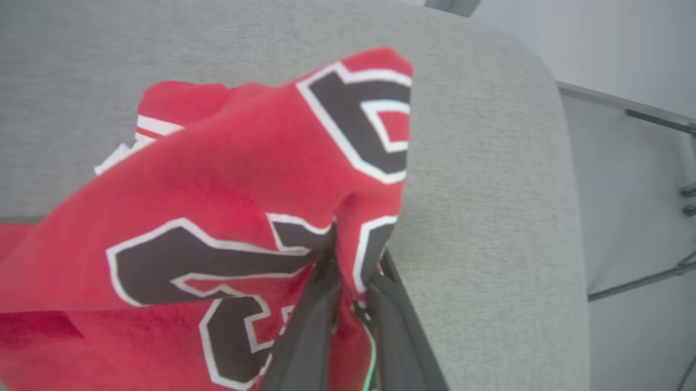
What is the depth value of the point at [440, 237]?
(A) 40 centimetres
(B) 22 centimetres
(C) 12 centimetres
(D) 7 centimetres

(B) 22 centimetres

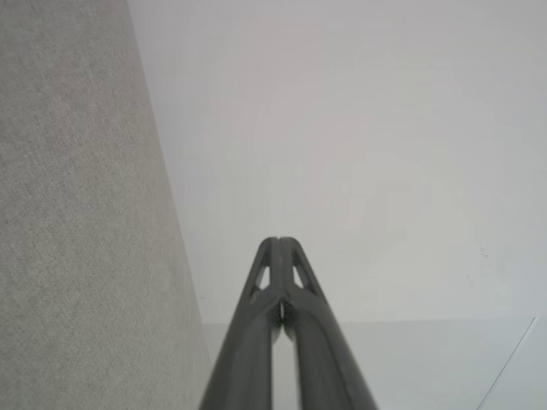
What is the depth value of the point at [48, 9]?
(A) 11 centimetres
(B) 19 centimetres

(B) 19 centimetres

